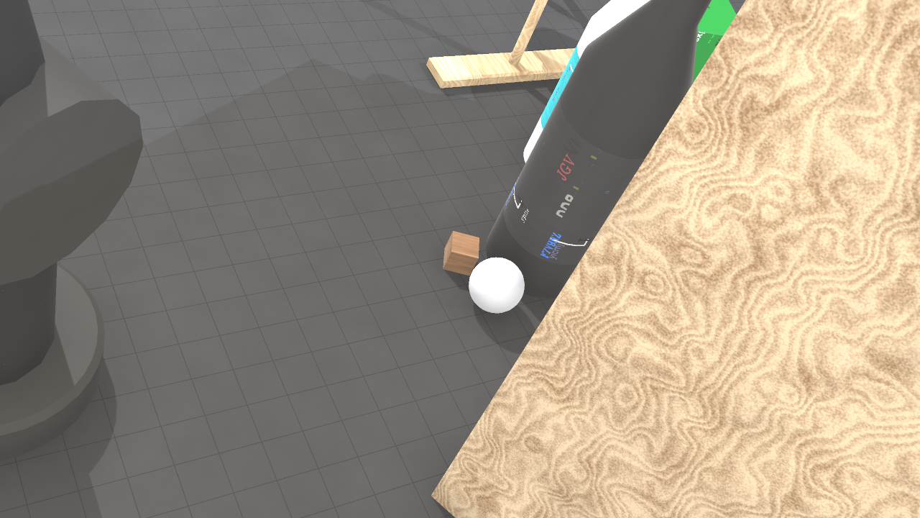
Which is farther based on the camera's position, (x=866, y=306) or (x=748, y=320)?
(x=748, y=320)

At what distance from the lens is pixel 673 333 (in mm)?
445

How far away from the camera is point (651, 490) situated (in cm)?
50.3

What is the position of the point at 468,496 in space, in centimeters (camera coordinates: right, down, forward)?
(0.5, 14.0, 60.0)

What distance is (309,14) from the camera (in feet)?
2.905

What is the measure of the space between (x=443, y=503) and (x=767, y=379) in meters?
0.258

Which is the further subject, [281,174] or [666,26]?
[281,174]

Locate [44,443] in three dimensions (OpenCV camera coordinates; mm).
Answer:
(-230, 102, 562)

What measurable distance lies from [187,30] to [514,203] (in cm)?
31.3

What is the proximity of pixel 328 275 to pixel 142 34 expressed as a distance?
264 millimetres

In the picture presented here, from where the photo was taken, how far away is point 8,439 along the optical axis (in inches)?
21.18

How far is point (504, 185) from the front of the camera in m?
0.825

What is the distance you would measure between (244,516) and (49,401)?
12.5cm

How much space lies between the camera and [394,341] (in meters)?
0.690

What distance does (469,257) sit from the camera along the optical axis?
735mm

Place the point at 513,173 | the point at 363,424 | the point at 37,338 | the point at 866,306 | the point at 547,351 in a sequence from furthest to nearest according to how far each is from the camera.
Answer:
the point at 513,173
the point at 363,424
the point at 37,338
the point at 547,351
the point at 866,306

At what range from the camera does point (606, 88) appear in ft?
2.043

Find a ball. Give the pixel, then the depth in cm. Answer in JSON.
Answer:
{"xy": [496, 285], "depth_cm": 70.5}
